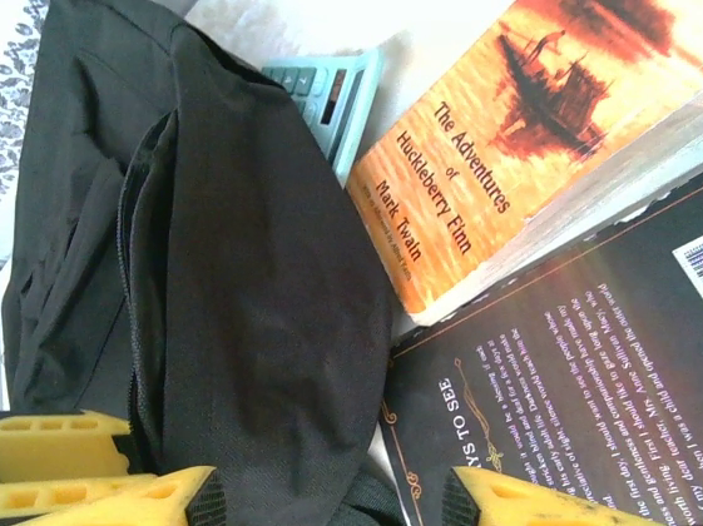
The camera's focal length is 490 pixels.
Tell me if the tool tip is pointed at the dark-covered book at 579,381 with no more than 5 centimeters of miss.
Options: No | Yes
No
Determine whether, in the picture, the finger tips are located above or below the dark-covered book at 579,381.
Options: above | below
below
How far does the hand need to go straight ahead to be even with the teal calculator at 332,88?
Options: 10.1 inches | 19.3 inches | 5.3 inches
10.1 inches
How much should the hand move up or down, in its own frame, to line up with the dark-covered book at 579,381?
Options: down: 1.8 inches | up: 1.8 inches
down: 1.8 inches
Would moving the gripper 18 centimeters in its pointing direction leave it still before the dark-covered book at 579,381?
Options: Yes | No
No
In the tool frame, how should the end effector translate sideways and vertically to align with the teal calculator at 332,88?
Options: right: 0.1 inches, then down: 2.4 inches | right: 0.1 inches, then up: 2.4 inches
right: 0.1 inches, then up: 2.4 inches
